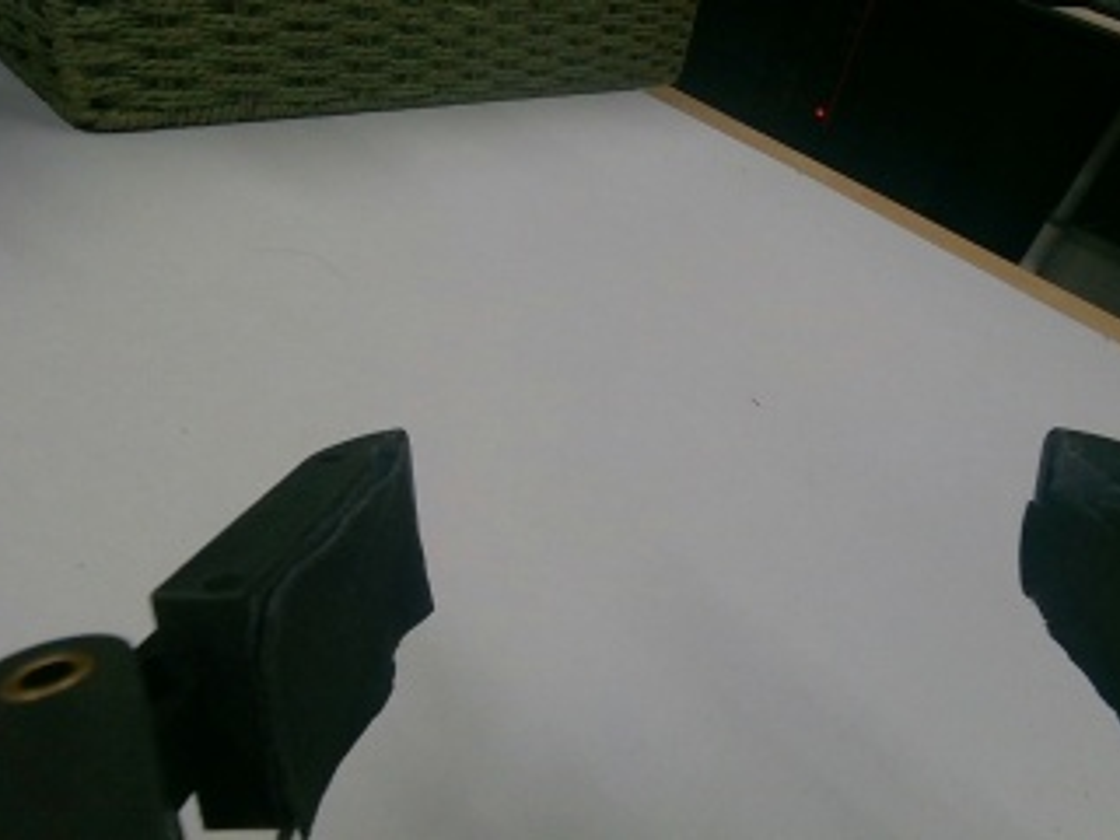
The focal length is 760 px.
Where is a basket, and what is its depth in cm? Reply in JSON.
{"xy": [131, 64], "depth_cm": 29.2}
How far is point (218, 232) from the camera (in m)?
0.265
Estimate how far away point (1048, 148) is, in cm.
151.8
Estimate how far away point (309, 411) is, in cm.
21.1
